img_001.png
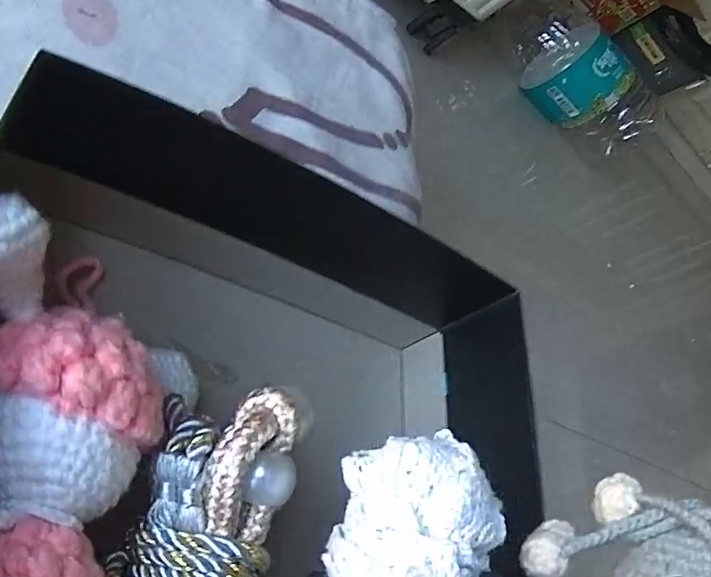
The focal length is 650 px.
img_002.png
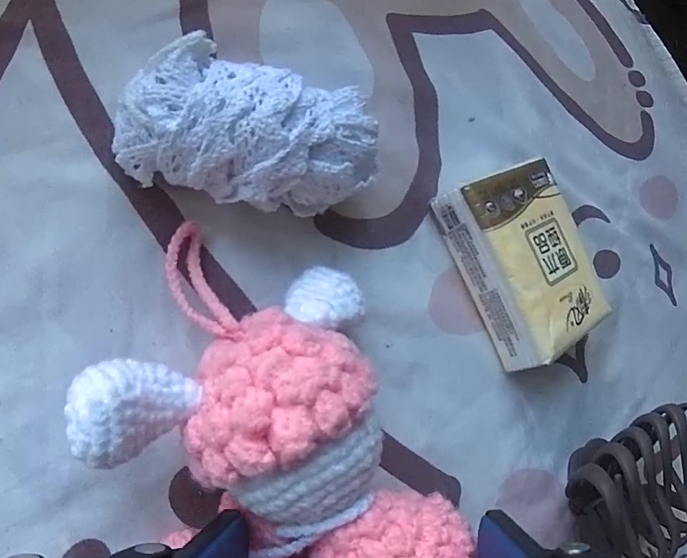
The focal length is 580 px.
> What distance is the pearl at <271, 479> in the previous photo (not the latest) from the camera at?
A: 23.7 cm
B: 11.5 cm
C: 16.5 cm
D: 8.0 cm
C: 16.5 cm
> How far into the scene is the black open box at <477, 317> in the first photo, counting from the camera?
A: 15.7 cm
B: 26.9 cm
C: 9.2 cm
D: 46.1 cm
B: 26.9 cm
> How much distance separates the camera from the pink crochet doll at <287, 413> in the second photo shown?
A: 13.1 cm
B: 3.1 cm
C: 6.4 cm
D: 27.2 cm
A: 13.1 cm
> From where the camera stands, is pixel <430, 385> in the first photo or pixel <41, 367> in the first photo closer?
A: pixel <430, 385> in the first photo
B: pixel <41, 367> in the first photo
B: pixel <41, 367> in the first photo
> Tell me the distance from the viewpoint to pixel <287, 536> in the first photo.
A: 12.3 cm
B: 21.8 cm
B: 21.8 cm
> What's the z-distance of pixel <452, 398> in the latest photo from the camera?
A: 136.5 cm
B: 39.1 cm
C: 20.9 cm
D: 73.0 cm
C: 20.9 cm
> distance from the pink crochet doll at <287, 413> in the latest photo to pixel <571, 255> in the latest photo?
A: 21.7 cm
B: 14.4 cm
B: 14.4 cm
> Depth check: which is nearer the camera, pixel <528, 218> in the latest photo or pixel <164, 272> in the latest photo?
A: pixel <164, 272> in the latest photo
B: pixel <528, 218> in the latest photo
A: pixel <164, 272> in the latest photo
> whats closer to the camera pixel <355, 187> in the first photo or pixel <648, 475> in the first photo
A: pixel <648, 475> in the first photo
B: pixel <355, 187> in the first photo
B: pixel <355, 187> in the first photo
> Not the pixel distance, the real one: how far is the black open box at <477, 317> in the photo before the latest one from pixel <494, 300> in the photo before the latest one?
1.0 cm
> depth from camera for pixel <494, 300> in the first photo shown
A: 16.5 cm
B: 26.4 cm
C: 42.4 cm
B: 26.4 cm
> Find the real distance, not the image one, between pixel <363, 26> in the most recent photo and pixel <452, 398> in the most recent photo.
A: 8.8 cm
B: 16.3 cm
B: 16.3 cm
